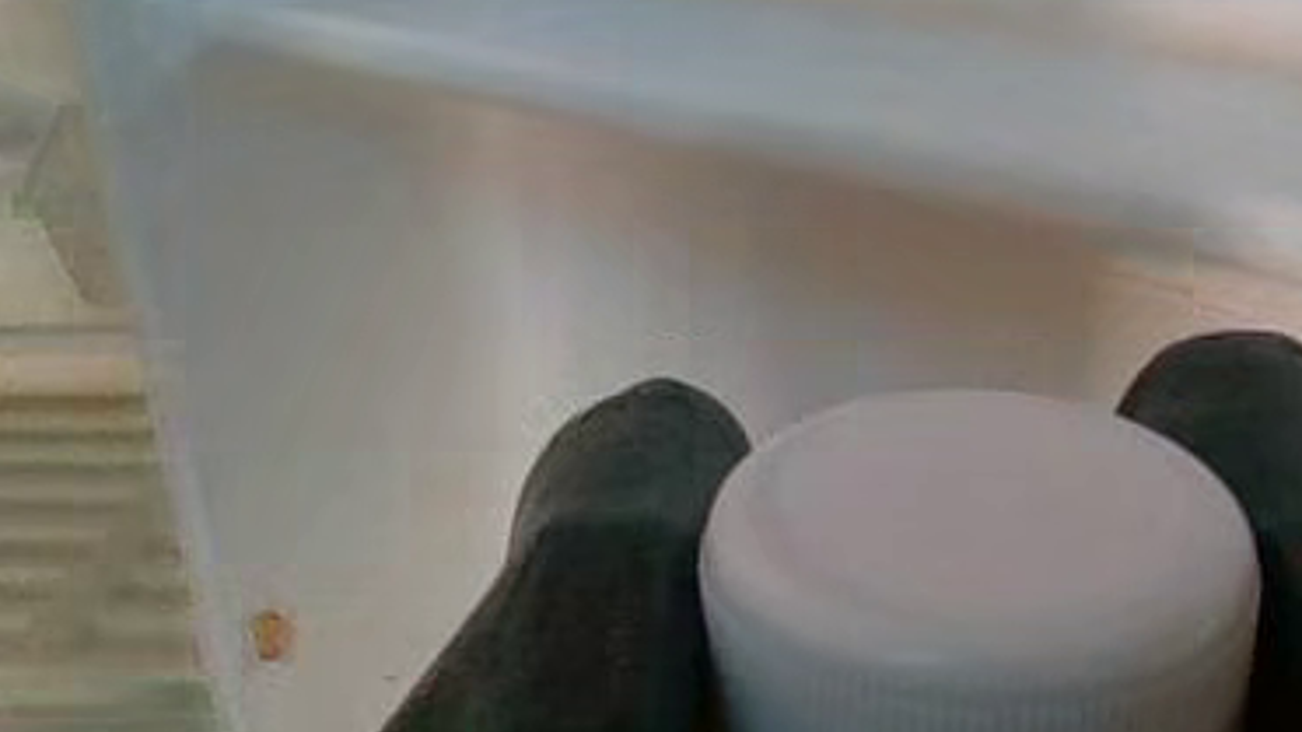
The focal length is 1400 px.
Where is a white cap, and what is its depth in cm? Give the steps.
Pixel: (978, 597)
Edges: (722, 682), (1244, 682)
Size in the image = 1244 - 722 = 522 px
Physical size ≈ 2.5 cm
Distance from the camera = focal length * physical size / size in the image = 1400 * 2.5 / 522 = 6.7 cm
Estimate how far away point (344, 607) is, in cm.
29.4
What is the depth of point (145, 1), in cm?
22.5
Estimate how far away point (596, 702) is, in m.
0.06
